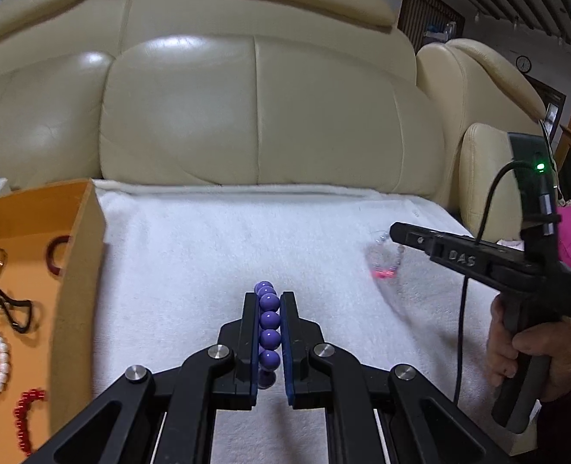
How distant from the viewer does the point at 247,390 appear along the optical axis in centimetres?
6.8

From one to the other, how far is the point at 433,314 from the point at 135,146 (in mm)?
440

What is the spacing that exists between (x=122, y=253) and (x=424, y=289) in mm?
337

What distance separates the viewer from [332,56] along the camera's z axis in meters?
0.40

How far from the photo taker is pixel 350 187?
42.6cm

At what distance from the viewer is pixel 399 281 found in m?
0.28

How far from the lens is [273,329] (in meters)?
0.11

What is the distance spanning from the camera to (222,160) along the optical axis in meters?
0.35

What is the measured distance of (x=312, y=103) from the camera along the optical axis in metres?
0.37

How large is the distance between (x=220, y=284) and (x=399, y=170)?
391 mm

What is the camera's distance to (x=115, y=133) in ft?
1.03

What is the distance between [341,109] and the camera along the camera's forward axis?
389 millimetres

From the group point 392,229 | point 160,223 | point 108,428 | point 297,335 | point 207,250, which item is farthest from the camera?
point 160,223

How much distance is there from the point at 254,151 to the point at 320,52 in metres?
0.24

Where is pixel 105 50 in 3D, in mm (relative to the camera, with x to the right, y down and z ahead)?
(-343, -360, 334)

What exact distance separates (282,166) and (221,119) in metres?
0.11

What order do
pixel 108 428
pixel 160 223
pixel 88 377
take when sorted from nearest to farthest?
pixel 108 428, pixel 88 377, pixel 160 223

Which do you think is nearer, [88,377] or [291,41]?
[88,377]

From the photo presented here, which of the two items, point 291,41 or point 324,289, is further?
point 291,41

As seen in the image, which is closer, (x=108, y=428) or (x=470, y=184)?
(x=108, y=428)

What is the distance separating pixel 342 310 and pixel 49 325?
264 millimetres

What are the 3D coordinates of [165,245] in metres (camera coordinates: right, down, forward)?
(-0.124, 0.014, 0.253)

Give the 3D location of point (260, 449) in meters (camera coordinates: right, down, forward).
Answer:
(-0.013, 0.143, 0.129)
